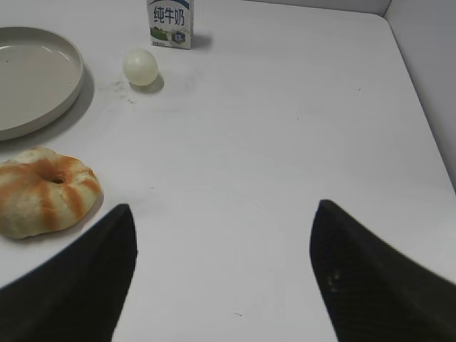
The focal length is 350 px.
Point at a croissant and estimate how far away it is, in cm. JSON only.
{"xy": [43, 190], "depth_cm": 33.3}
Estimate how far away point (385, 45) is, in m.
0.581
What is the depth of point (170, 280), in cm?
33.4
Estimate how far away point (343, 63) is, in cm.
54.8
